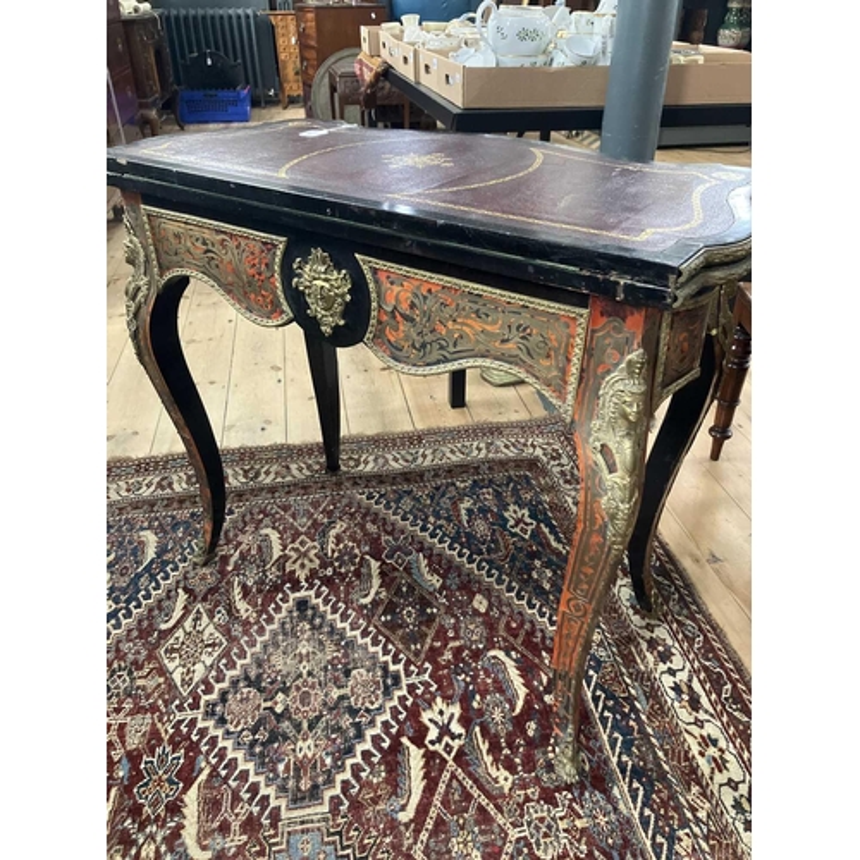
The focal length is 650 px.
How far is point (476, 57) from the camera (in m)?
1.629
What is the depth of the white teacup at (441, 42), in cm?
209.0
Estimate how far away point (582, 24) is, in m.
1.690
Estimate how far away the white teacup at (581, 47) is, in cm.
163.6
